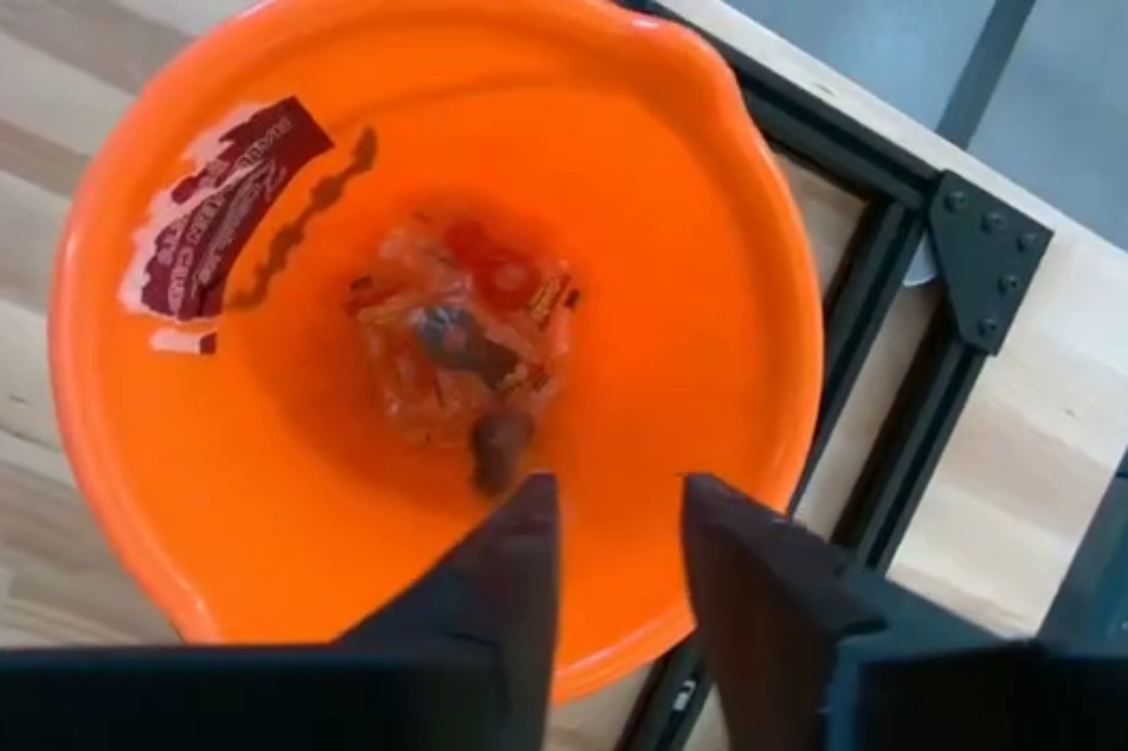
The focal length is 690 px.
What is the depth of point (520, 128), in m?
0.193
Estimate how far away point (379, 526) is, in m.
0.226
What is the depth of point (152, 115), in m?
0.136
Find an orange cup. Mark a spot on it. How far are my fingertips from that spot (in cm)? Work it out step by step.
Where the fingertips would meet: at (632, 502), depth ≈ 10.9 cm
Orange cup: at (316, 426), depth ≈ 24.5 cm
Ahead = object depth - fingertip depth = 24.5 - 10.9 = 13.6 cm
Right of the fingertips ≈ -9.9 cm
Down from the fingertips ≈ -0.4 cm
Total distance = √(ahead² + right² + down²) = √(13.6² + (-9.9)² + (-0.4)²) = 16.8 cm
